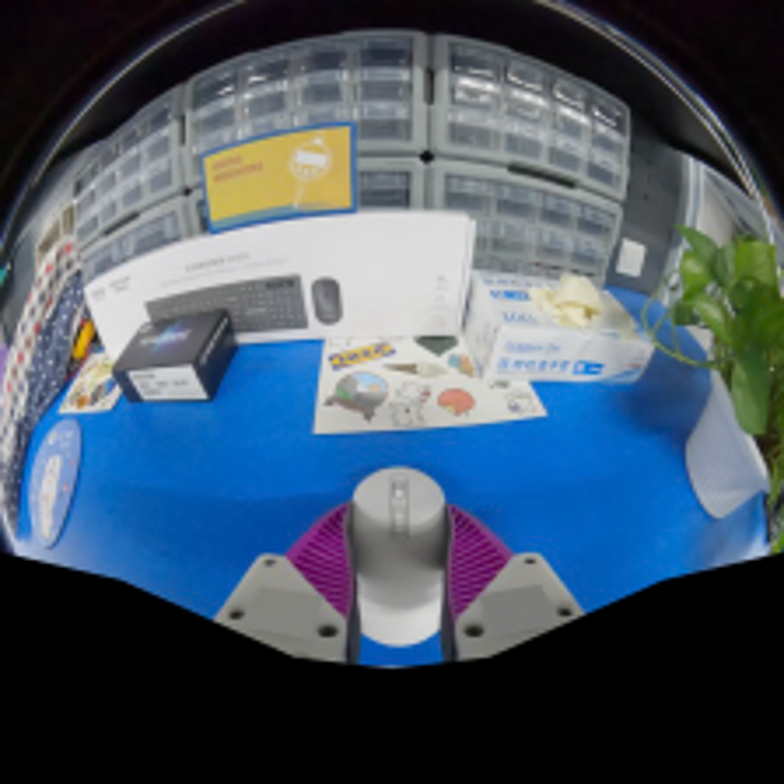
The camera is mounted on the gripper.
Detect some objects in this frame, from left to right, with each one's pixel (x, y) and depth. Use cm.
- small black box: [187, 355], 24.2 cm
- white keyboard box: [351, 274], 28.3 cm
- sticker sheet: [404, 383], 28.7 cm
- gray plastic drawer cabinet: [530, 225], 30.8 cm

